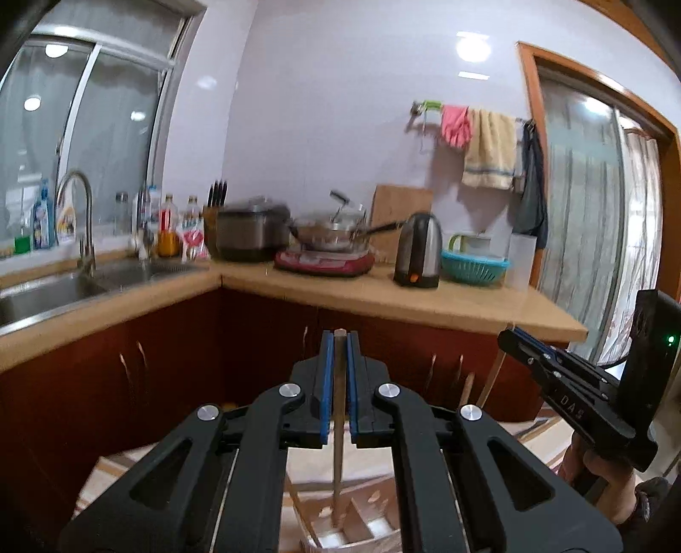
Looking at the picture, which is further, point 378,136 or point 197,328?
point 378,136

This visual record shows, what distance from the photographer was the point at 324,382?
0.09 metres

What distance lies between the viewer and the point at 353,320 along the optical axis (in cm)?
67.8

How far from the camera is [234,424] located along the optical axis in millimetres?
68

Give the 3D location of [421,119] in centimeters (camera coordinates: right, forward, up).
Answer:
(37.1, 102.0, 71.8)

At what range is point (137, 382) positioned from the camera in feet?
1.59

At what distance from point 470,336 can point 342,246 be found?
0.51m

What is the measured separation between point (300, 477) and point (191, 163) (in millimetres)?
1468

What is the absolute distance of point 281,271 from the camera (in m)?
0.88

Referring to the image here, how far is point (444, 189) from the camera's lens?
1.05m

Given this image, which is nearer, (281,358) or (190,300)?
(190,300)

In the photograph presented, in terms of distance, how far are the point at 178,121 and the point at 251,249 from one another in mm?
892

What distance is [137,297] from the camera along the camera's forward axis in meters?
0.50

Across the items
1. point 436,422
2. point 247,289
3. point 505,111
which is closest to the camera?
point 436,422

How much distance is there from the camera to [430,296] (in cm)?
70.6

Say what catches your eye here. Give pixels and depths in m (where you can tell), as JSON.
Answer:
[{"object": "teal basket", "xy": [475, 264], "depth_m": 0.806}, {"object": "wooden chopstick", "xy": [338, 425]}, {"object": "pot", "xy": [251, 232], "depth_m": 0.906}, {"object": "kettle", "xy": [419, 251], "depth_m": 0.736}, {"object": "wooden divided utensil box", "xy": [353, 523]}, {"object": "wok", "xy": [336, 234], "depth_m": 0.869}]

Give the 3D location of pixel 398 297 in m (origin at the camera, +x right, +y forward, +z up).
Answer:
(0.152, 0.684, -0.059)

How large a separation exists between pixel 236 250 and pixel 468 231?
3.161ft
